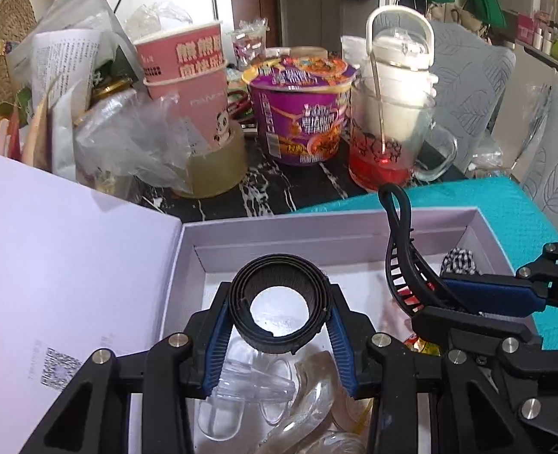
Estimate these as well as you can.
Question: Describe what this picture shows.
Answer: A gripper holds a black ring over an open pale box of small items, with cups, a tub of instant noodles and a glass mug on a cluttered table behind it.

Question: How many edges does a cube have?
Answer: 12 edges

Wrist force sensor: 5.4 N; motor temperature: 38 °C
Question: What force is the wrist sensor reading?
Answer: 5.4 N

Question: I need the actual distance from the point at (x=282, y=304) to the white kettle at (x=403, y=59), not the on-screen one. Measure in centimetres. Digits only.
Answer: 29.9

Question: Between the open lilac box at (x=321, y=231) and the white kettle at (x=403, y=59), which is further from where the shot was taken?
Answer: white kettle

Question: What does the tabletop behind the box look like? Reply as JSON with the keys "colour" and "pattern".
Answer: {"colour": "black", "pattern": "white marble-like veins"}

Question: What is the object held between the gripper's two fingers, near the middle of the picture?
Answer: A black ring with a ridged edge

